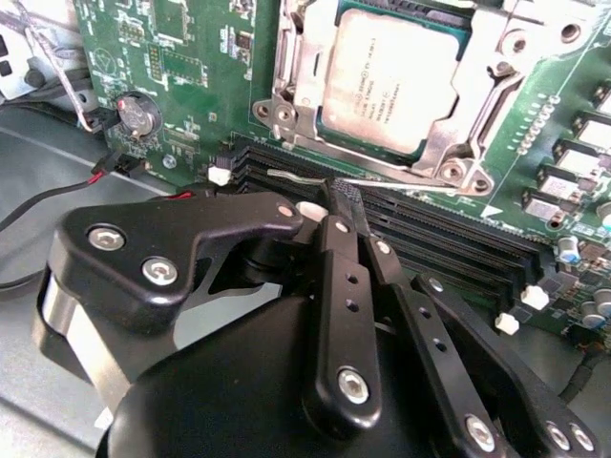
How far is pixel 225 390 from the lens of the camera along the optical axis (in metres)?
0.061

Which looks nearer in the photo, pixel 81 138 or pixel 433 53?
pixel 433 53

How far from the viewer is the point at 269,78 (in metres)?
0.153

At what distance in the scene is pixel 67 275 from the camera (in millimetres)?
69

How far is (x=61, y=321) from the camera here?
0.074 metres

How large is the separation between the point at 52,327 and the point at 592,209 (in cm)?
17.0

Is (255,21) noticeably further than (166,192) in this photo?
No

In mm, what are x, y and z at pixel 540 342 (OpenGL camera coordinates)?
(112, -55, -178)

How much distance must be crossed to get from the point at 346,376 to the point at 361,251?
6.7 centimetres

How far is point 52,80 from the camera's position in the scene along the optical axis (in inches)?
8.76

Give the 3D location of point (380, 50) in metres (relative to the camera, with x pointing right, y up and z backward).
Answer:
(0.025, 0.058, -0.123)

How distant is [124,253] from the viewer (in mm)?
72

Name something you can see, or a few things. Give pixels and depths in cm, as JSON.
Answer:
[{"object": "cpu cover", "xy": [295, 77], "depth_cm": 14.3}, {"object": "green motherboard", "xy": [181, 57], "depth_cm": 16.2}]

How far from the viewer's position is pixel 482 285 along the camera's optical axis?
17.3cm

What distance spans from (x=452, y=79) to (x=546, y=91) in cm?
3.0

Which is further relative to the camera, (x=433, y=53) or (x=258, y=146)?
(x=258, y=146)

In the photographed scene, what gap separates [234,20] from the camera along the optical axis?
14.3 cm

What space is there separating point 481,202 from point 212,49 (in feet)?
0.415
